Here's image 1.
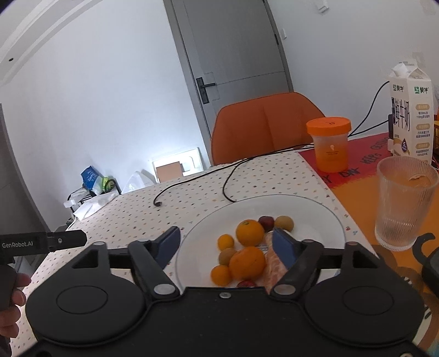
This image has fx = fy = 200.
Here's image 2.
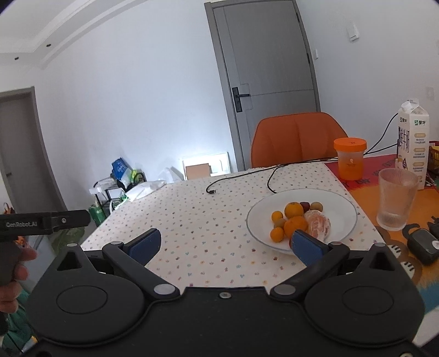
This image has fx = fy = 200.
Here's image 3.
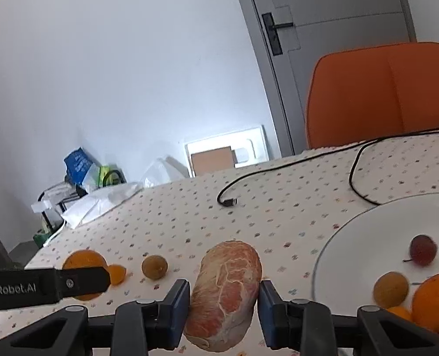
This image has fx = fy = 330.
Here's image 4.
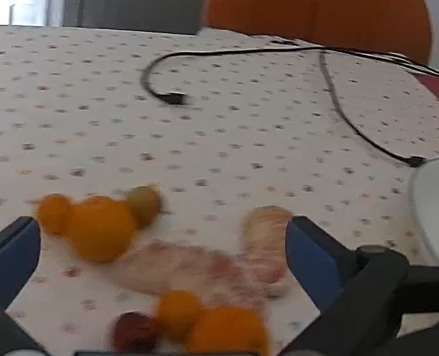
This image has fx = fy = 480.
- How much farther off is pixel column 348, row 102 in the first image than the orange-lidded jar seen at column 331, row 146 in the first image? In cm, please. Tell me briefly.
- by 52.5 centimetres
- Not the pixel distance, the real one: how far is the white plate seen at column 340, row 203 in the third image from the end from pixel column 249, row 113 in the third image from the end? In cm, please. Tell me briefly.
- ~160.2 centimetres
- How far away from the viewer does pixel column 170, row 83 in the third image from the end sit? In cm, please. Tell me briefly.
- 177.9 centimetres.
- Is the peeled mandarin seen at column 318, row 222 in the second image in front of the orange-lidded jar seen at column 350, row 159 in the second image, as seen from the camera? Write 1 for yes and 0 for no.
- 1
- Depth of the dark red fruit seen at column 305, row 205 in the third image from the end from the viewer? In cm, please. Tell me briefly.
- Around 40.1 centimetres.
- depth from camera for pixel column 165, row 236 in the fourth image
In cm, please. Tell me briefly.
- It's roughly 30.3 centimetres from the lens.
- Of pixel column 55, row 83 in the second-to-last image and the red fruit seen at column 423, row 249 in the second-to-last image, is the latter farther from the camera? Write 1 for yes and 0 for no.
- 0
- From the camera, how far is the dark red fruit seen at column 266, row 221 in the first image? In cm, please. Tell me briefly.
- Approximately 28.1 centimetres.
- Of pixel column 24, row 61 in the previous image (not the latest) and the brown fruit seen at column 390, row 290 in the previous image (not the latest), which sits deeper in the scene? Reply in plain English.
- Pixel column 24, row 61 in the previous image (not the latest), I'd say.
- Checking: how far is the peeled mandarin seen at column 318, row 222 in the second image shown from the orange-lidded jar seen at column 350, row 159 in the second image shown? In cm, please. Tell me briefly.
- The distance is about 29.5 centimetres.
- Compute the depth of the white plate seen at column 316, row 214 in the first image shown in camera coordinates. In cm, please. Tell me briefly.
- About 26.0 centimetres from the camera.
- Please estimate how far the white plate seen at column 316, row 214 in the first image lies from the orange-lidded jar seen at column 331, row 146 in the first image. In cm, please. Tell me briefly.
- They're about 19.6 centimetres apart.
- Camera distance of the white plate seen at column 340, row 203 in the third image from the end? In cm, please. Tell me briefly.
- Depth: 36.7 centimetres.
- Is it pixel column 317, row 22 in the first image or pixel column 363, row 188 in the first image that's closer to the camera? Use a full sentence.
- Pixel column 363, row 188 in the first image is nearer the lens.
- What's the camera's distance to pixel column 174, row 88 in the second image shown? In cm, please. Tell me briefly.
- Roughly 179.9 centimetres from the viewpoint.
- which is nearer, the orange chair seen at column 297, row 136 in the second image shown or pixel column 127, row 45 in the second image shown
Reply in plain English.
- The orange chair seen at column 297, row 136 in the second image shown, by the look of it.
